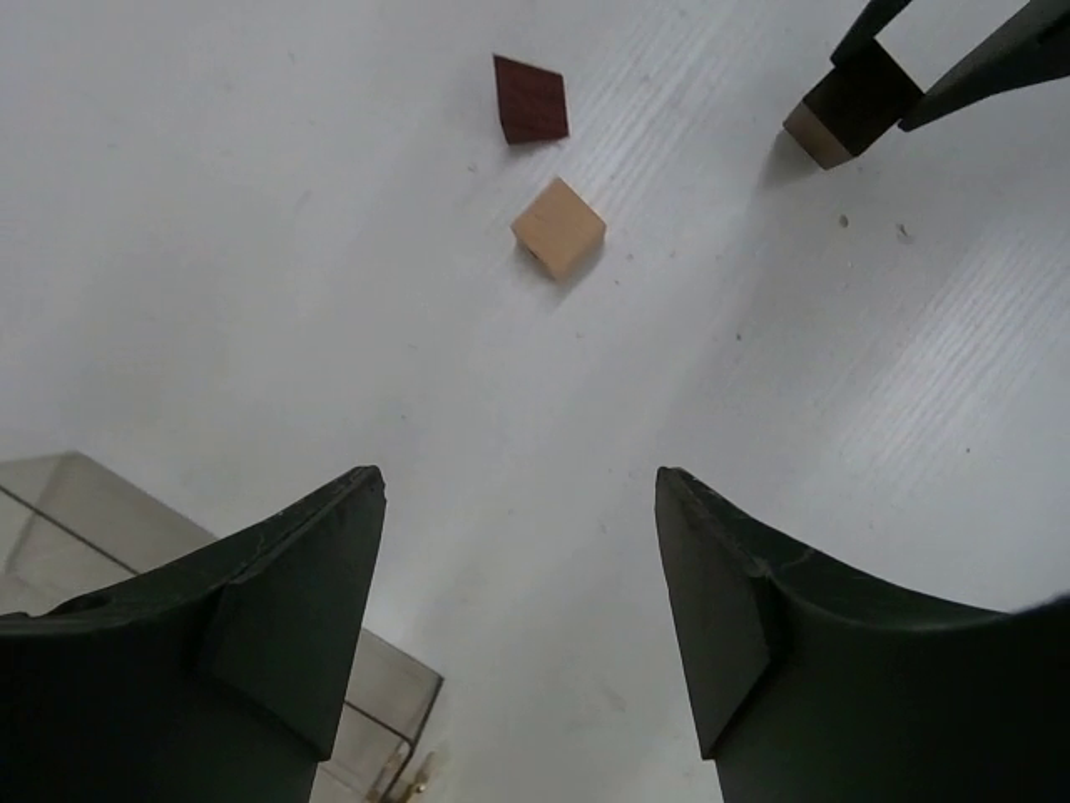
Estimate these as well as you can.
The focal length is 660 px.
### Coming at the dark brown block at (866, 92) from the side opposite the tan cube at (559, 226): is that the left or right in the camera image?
right

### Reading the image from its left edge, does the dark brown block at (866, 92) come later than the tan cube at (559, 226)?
yes

